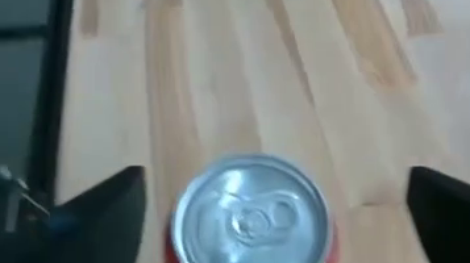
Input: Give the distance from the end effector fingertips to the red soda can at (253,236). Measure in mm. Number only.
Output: 43
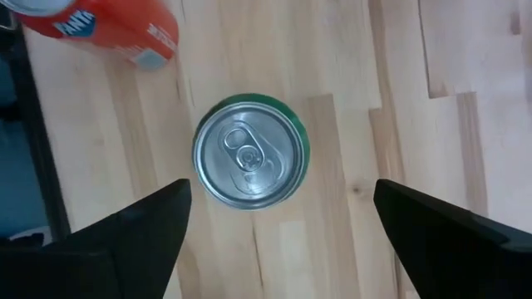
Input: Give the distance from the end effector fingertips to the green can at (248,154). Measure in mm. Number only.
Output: 34
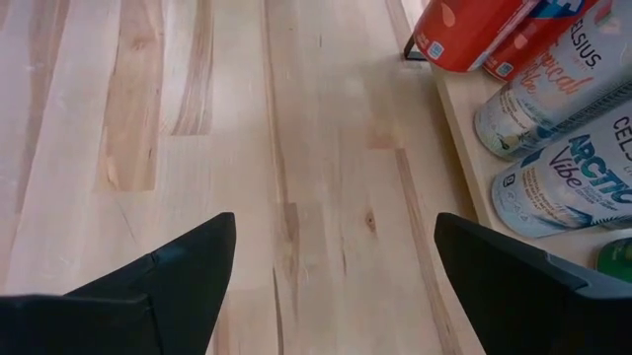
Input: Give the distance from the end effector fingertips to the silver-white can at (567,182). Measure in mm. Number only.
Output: 155
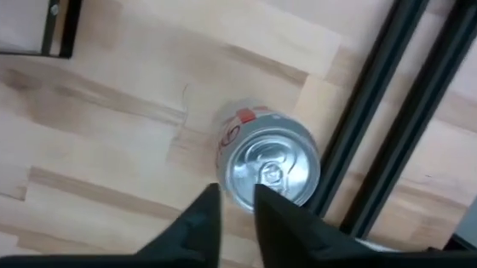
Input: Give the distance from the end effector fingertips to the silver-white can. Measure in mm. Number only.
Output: 57
